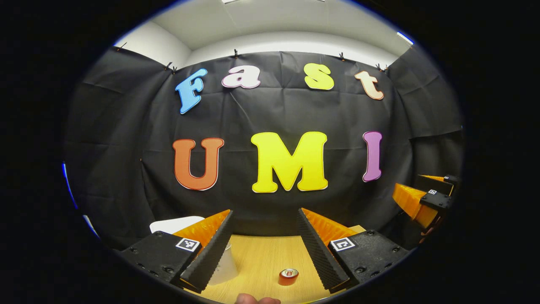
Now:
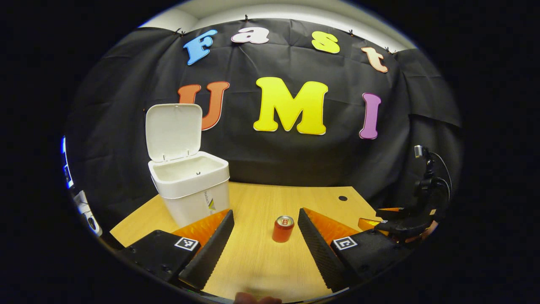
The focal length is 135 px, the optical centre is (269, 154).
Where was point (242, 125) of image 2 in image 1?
[241, 186]
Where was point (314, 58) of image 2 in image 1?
[309, 101]
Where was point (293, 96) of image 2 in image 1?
[291, 153]
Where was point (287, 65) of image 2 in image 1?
[281, 114]
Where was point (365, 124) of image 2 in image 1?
[369, 167]
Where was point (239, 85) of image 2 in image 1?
[234, 141]
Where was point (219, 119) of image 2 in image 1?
[217, 180]
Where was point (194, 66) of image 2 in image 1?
[187, 115]
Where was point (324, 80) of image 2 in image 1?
[321, 126]
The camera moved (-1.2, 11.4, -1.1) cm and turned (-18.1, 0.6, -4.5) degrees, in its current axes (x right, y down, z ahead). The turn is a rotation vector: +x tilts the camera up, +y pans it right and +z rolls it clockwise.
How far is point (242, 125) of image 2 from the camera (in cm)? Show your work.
Match in image 1: (241, 186)
Lens distortion: too large to triangulate
Depth by eye ≈ 60.3 cm
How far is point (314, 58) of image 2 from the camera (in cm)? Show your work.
Match in image 1: (309, 101)
Lens distortion: too large to triangulate
Depth by eye ≈ 50.3 cm
